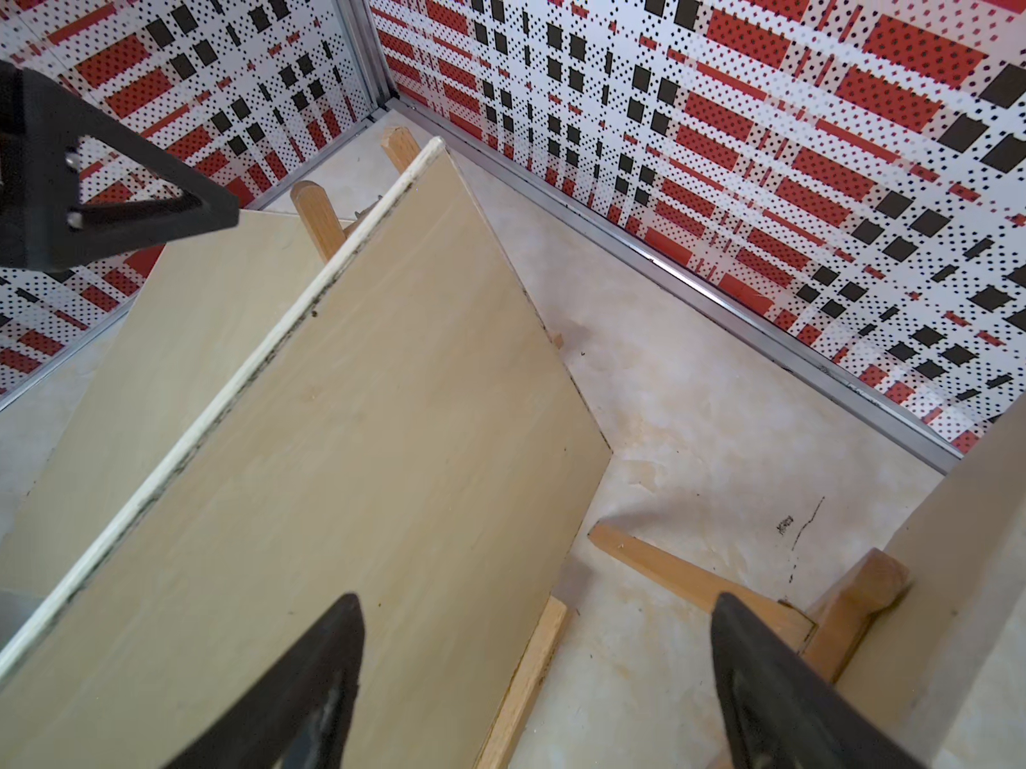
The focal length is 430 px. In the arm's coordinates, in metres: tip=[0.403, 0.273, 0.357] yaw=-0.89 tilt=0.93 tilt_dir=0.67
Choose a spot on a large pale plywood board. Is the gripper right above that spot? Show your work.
Large pale plywood board: pixel (395, 460)
Spot straight below the gripper: (526, 616)
Gap right in the image: about -0.064 m
Gap up in the image: about 0.061 m
Image right, in the arm's axes = (cos(yaw), sin(yaw)) = (cos(-0.89), sin(-0.89)) = (0.629, -0.777)
Image up, in the arm's axes = (-sin(yaw), cos(yaw)) = (0.777, 0.629)
Move = gap right * image right + gap up * image up = -0.064 * (0.629, -0.777) + 0.061 * (0.777, 0.629) = (0.007, 0.088) m
New position = tip + move = (0.403, 0.273) + (0.007, 0.088) = (0.410, 0.361) m
Distance to move = sqrt(0.007^2 + 0.088^2) = 0.088 m
Lined up (within 0.02 m)? 0.088 >= 0.02, so no
